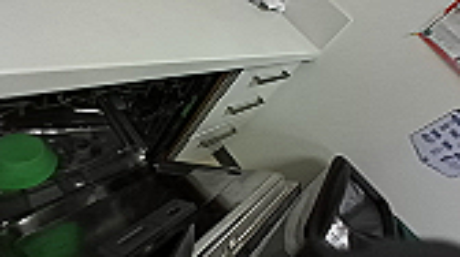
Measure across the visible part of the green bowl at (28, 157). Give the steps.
Actual size ≈ 17.6 cm
Endpoints: (28, 135), (28, 187)
Apparent size = 187 - 135 = 52 px
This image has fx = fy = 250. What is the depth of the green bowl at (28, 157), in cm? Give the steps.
Depth = focal length * actual size / apparent size = 250 * 17.6 / 52 = 84.6 cm
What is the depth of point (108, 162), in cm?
107.6
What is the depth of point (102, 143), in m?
1.12
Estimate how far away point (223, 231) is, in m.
0.48
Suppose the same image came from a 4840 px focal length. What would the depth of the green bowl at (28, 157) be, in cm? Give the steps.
Depth = focal length * actual size / apparent size = 4840 * 17.6 / 52 = 1638.2 cm
